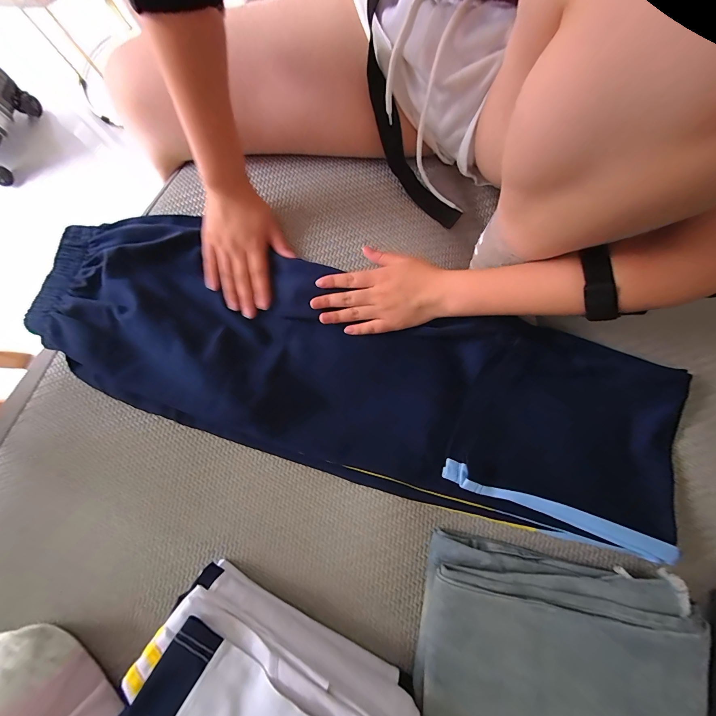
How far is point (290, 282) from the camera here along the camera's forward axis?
1.296ft

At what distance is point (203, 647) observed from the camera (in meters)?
0.283

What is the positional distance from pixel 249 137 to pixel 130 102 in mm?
141

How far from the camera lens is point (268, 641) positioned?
29.6 centimetres

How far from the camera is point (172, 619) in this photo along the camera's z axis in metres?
0.291

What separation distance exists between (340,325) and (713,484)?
0.463m

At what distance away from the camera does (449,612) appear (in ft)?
1.048

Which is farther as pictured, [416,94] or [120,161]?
[120,161]

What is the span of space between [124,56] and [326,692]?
694 millimetres

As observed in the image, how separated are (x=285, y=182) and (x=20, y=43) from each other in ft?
4.318

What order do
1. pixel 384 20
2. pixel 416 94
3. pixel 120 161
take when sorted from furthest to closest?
pixel 120 161 → pixel 416 94 → pixel 384 20

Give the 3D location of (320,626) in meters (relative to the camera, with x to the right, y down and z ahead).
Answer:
(-0.043, 0.303, 0.357)

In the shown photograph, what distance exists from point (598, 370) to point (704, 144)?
0.313 metres

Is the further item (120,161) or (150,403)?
(120,161)

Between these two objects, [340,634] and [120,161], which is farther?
[120,161]

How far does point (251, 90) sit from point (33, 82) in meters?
1.217

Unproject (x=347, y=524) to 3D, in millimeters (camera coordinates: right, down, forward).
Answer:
(-12, 194, 368)

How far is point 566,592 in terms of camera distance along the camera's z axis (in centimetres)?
31.7

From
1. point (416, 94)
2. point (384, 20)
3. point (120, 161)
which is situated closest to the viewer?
point (384, 20)

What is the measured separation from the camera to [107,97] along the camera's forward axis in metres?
1.113

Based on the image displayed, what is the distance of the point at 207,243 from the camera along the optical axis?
38.9cm

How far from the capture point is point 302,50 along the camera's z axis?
1.293 ft

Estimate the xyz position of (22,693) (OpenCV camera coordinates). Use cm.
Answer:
(-30.4, 30.5, 28.7)
